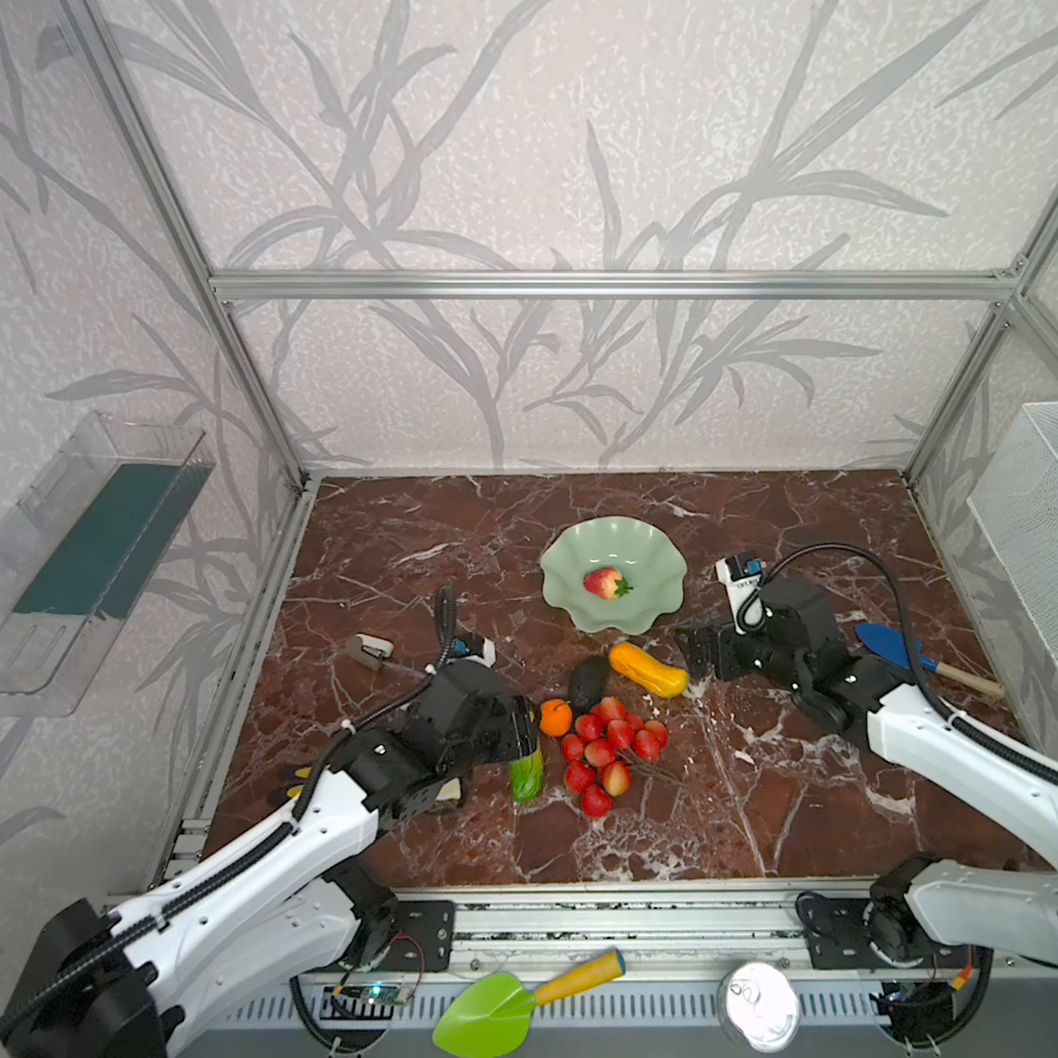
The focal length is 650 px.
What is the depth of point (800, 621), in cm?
64.1
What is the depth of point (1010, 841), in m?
0.49
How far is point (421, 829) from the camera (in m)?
0.83
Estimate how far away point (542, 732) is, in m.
0.90
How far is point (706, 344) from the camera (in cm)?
107.5
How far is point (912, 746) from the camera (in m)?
0.55
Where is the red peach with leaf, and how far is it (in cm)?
(608, 584), 103.0 cm
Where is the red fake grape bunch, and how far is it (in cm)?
(604, 744), 83.8 cm
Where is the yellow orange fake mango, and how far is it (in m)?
(667, 682), 0.924 m
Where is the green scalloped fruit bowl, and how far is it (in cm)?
(645, 557), 108.3 cm
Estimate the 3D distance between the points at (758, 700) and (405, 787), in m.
0.57
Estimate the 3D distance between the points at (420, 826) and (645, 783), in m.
0.30
